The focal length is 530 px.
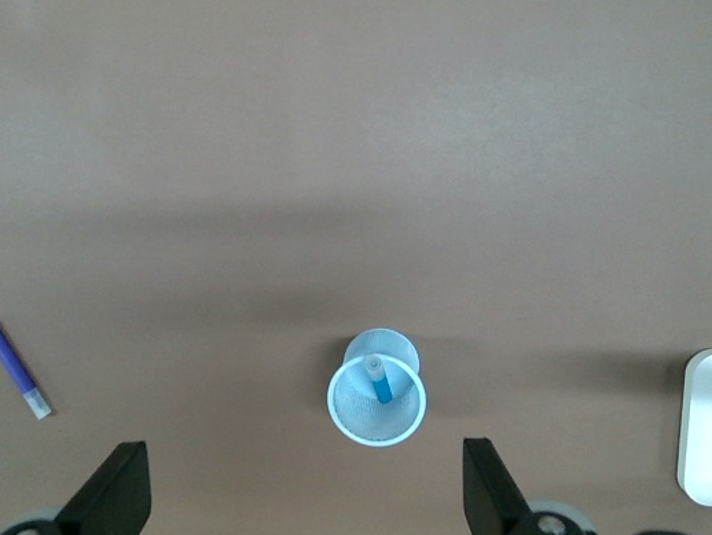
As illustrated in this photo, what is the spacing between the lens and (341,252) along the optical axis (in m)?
0.56

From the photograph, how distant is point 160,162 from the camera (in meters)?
0.56

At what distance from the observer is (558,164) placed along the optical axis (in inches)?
20.79

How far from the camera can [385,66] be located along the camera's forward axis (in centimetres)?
52.3

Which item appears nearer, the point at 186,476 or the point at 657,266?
the point at 657,266

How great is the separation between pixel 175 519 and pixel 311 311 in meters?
0.32

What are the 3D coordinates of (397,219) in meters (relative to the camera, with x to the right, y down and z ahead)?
(0.043, -0.050, 0.551)

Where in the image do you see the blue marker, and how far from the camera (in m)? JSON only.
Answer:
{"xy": [378, 380], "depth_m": 0.569}

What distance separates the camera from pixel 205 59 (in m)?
0.54

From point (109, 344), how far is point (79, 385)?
0.07m

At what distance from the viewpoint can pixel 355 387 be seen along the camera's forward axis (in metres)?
0.58

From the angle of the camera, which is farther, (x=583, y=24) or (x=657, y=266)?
(x=657, y=266)

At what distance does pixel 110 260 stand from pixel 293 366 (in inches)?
9.31

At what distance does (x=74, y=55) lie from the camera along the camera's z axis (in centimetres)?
54.5

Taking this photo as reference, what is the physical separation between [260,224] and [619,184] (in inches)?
14.37

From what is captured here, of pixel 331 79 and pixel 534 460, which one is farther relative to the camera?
pixel 534 460

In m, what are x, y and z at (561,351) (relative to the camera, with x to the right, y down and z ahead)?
(0.215, 0.088, 0.565)

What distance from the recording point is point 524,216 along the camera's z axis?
541 millimetres
